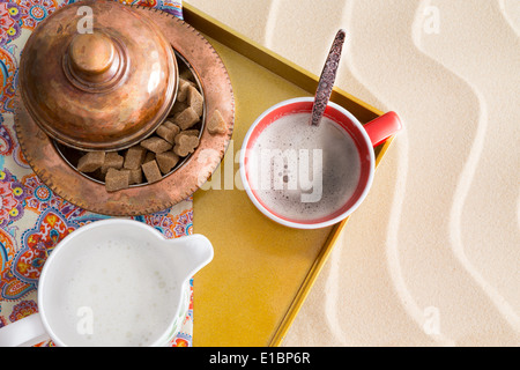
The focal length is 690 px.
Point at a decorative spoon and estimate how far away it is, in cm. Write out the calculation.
Position in the image: (327, 79)
Endpoints: (313, 125), (341, 29)
Apparent size = √((341 - 313)² + (125 - 29)²) = 100 px
Real size ≈ 6.4 cm
Distance = focal length × real size / apparent size = 690 × 6.4 / 100 = 44.2 cm
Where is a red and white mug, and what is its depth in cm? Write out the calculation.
Position in the image: (350, 126)
Endpoints: (242, 178), (401, 127)
Apparent size = √((401 - 242)² + (178 - 127)²) = 167 px
Real size ≈ 11.6 cm
Distance = focal length × real size / apparent size = 690 × 11.6 / 167 = 47.9 cm
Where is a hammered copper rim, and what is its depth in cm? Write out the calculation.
Position in the image: (172, 182)
Endpoints: (61, 195), (228, 75)
Apparent size = √((228 - 61)² + (195 - 75)²) = 206 px
Real size ≈ 14.5 cm
Distance = focal length × real size / apparent size = 690 × 14.5 / 206 = 48.6 cm
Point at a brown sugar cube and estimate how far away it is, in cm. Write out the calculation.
Position in the image: (156, 145)
Endpoints: (141, 142), (171, 147)
Apparent size = √((171 - 141)² + (147 - 142)²) = 30 px
Real size ≈ 2.1 cm
Distance = focal length × real size / apparent size = 690 × 2.1 / 30 = 48.3 cm
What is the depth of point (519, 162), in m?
0.586
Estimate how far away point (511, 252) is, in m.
0.582
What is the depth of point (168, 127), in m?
0.479
